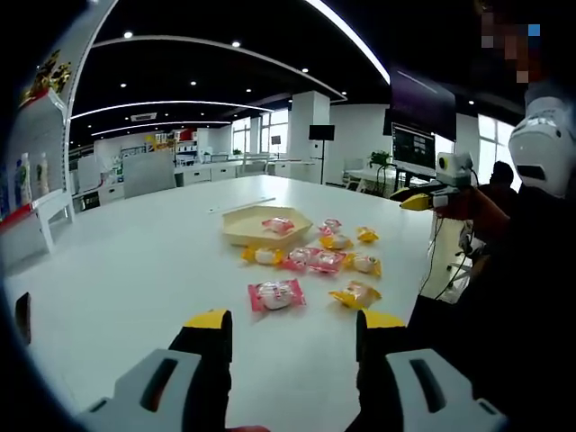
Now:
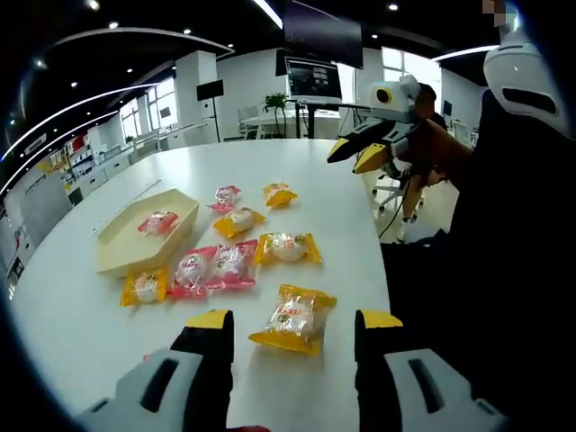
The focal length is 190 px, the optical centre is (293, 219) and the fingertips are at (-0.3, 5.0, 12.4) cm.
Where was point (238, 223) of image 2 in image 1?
[336, 242]
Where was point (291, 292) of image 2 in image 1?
[357, 283]
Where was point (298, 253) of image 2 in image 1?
[368, 266]
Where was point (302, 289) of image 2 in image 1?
[364, 284]
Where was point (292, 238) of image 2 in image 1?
[368, 257]
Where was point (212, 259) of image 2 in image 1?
[316, 254]
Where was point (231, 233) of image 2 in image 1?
[331, 246]
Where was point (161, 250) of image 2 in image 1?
[282, 239]
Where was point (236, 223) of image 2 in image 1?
[335, 242]
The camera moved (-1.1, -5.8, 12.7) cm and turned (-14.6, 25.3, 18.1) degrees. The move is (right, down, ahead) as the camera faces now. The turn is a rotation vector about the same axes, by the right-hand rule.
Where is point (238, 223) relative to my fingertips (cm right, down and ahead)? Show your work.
Same point in image 1: (336, 242)
Lens distortion: small
With the camera's turn undone = (336, 242) rotated by (14.6, -25.3, -18.1) degrees = (249, 192)
Shift in y = 192 - 223 = -31 px
Pixels from centre = 192 - 219 = -27 px
Depth = (focal length * move down - pixels from centre * move ahead) / shift = (190 * (-5.8) - (-27) * 12.7) / (-31) = (-1102 - (-342.9)) / (-31) = -759.1 / (-31) = 24.5 cm
Right of the camera: about -7.3 cm
Down from the camera: about 0.5 cm
From the fingertips = (right, down, depth) - fingertips = (-7.3, 0.5, 24.5) - (-0.3, 5.0, 12.4) = (-7.0, -4.5, 12.1) cm
Between the fingers? no
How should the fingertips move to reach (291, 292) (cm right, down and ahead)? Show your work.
Same point in image 1: (357, 283)
Lens distortion: small
With the camera's turn undone = (357, 283) rotated by (14.6, -25.3, -18.1) degrees = (279, 222)
Shift in y = 222 - 292 = -70 px
Pixels from centre = 222 - 219 = 3 px
Depth = (focal length * move down - pixels from centre * move ahead) / shift = (190 * (-5.8) - 3 * 12.7) / (-70) = (-1102 - 38.1) / (-70) = -1140.1 / (-70) = 16.3 cm
Right of the camera: about -0.2 cm
Down from the camera: about 6.6 cm
From the fingertips = (right, down, depth) - fingertips = (-0.2, 6.6, 16.3) - (-0.3, 5.0, 12.4) = (0.1, 1.6, 3.9) cm
Between the fingers? no
